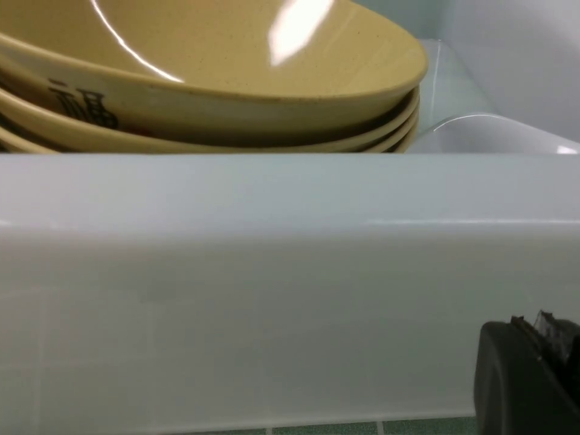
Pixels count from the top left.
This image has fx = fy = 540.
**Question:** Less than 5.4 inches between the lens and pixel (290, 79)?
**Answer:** No

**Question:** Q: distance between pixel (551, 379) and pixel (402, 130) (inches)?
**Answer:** 5.7

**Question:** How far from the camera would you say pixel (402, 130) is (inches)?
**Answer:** 8.7

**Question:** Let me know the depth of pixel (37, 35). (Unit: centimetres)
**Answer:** 27.9

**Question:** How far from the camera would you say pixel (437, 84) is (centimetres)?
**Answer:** 50.6

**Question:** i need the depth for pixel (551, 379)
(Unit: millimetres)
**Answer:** 88

